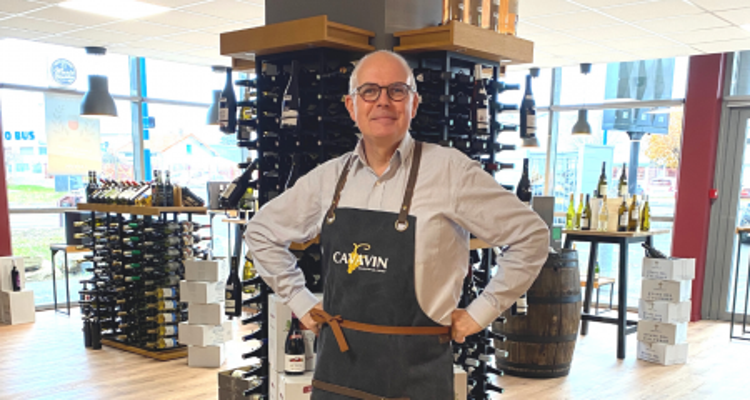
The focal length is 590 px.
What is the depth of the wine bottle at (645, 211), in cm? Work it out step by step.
Opposite edges: (645, 195), (644, 231)
True size ≈ 35.4 cm
Apparent size = √((645 - 644)² + (231 - 195)²) = 36 px
Depth = focal length × true size / apparent size = 590 × 35.4 / 36 = 580.2 cm
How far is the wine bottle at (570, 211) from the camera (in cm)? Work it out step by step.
Opposite edges: (572, 192), (569, 230)
True size ≈ 37.2 cm
Apparent size = √((572 - 569)² + (230 - 192)²) = 38 px
Depth = focal length × true size / apparent size = 590 × 37.2 / 38 = 577.6 cm
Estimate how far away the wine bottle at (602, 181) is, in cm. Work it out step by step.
Opposite edges: (603, 161), (600, 197)
True size ≈ 34.8 cm
Apparent size = √((603 - 600)² + (197 - 161)²) = 36 px
Depth = focal length × true size / apparent size = 590 × 34.8 / 36 = 570.3 cm
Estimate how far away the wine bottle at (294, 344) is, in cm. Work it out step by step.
Opposite edges: (294, 314), (294, 374)
True size ≈ 24.3 cm
Apparent size = 374 - 314 = 60 px
Depth = focal length × true size / apparent size = 590 × 24.3 / 60 = 238.9 cm
